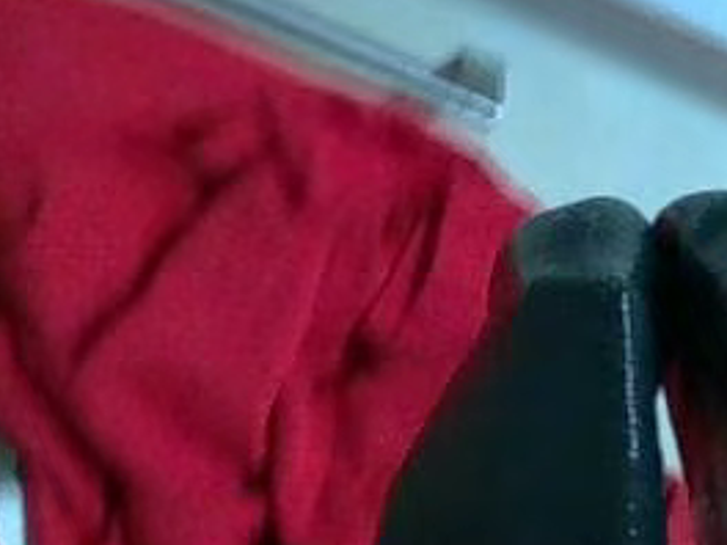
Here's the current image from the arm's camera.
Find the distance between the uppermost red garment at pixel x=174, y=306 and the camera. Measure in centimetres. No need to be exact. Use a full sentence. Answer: In this image, the depth of the uppermost red garment at pixel x=174, y=306 is roughly 30 cm.
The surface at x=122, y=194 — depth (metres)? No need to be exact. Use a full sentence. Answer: The range from the camera to the surface at x=122, y=194 is 0.31 m.
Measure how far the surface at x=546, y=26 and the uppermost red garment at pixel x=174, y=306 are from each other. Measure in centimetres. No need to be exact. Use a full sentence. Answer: The distance from the surface at x=546, y=26 to the uppermost red garment at pixel x=174, y=306 is 14 cm.
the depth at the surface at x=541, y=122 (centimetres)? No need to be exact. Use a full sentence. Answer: Looking through the camera, the surface at x=541, y=122 is about 36 cm away.
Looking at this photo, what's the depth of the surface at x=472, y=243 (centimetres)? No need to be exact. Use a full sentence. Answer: From where the picture was taken, the surface at x=472, y=243 is about 33 cm away.
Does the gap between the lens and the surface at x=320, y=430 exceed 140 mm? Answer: Yes
